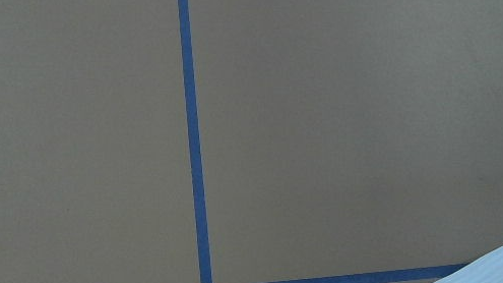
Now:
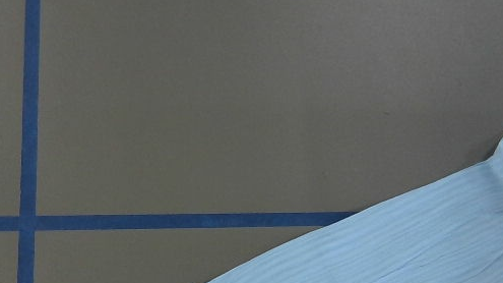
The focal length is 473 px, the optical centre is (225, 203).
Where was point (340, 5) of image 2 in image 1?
[428, 96]
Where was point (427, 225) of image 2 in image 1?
out of view
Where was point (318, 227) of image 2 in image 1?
[437, 278]
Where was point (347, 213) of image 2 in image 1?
[458, 265]
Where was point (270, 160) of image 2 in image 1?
[389, 227]
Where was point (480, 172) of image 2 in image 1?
out of view
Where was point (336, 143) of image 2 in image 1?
[442, 207]
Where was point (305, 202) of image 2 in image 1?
[423, 258]
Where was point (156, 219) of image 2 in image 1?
out of view
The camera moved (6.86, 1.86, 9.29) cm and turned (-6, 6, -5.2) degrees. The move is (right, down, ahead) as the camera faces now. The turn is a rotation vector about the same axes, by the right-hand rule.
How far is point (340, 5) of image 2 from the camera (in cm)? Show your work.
In image 1: (428, 96)
Lens distortion: small
Corrected for the turn = (428, 96) rotated by (6, -6, 5.2) degrees = (387, 65)
Shift in y = 65 − 5 = 60 px
Pixels from centre = 65 − 203 = -138 px
Depth = (focal length × move down − pixels from centre × move ahead) / shift = (473 × 1.86 − (-138) × 9.29) / 60 = (879.78 − (-1282.02)) / 60 = 2161.8 / 60 = 36.0 cm
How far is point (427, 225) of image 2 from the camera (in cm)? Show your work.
In image 1: out of view, so can't triangulate
Depth by eye ≈ 34.8 cm
